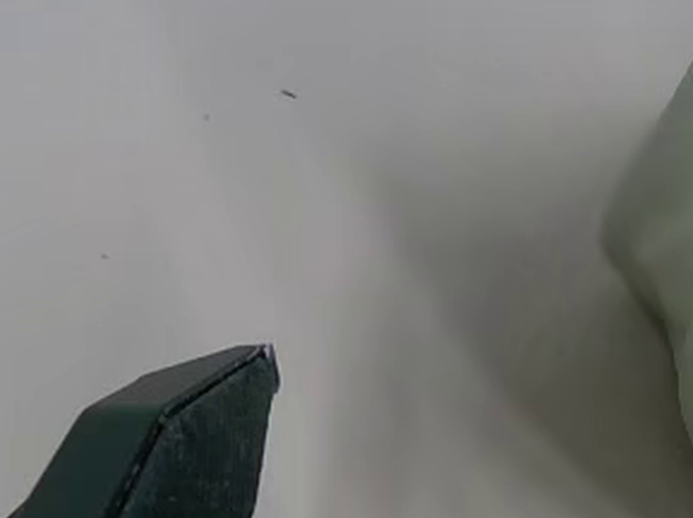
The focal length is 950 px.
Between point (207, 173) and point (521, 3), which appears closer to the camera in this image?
point (207, 173)

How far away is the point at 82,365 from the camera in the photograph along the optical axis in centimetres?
20.5

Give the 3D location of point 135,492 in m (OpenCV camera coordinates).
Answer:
(-0.015, 0.017, 0.071)

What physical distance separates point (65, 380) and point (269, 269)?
0.054 metres

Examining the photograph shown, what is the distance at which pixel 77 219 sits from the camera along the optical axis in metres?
0.234

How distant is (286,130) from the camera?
269 mm

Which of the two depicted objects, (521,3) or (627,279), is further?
(521,3)

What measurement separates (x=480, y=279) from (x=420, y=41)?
105mm

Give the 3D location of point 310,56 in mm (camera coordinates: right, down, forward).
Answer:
(-10, -61, 295)

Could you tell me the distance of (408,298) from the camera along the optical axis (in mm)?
232

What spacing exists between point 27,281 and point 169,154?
54mm

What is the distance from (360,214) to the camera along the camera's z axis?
0.250m

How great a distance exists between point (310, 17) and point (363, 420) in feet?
0.504

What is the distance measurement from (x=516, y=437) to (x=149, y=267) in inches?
3.66

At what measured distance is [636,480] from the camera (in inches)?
8.18

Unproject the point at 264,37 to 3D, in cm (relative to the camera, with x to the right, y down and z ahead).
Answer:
(-2.4, -6.8, 30.1)

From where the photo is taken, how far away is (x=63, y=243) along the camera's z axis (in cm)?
22.8

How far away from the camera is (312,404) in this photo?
208mm

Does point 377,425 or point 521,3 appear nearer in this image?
point 377,425

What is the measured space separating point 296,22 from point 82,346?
14.2 cm

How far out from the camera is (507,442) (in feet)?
0.686
